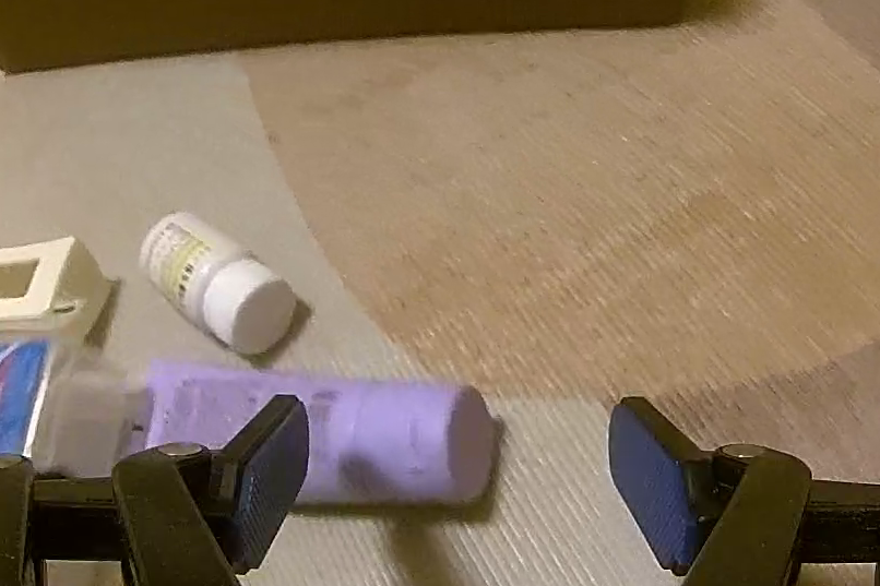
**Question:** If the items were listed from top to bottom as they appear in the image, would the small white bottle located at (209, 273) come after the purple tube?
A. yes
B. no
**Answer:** B. no

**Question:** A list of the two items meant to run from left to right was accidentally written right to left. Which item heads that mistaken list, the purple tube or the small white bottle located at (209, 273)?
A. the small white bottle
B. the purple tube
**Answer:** B. the purple tube

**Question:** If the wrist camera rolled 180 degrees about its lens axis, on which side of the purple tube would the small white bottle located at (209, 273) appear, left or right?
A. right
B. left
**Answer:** A. right

